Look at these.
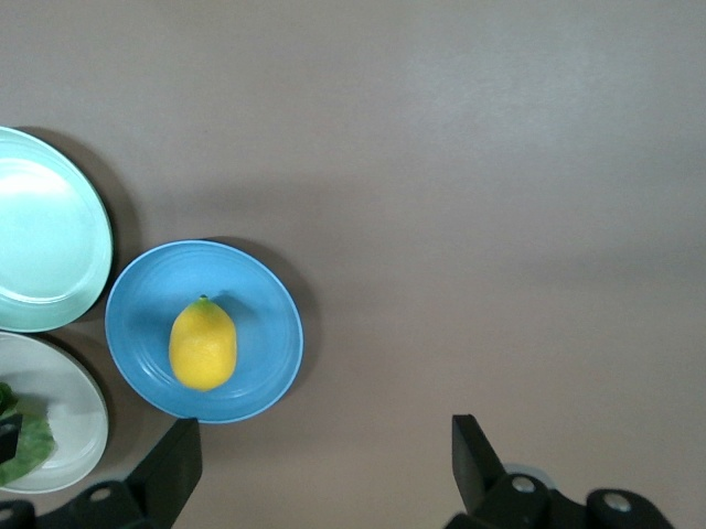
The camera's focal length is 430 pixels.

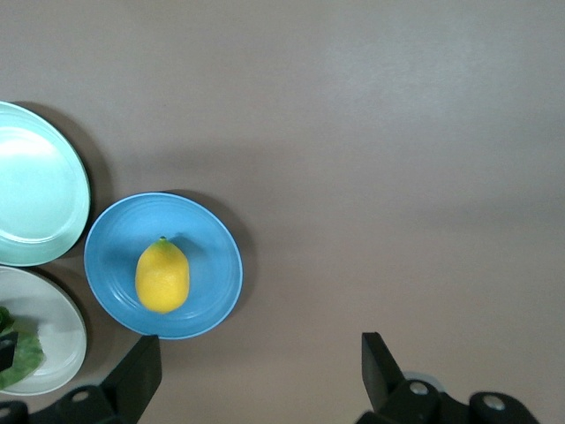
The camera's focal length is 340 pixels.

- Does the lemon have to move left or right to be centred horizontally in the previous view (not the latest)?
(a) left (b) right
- (b)
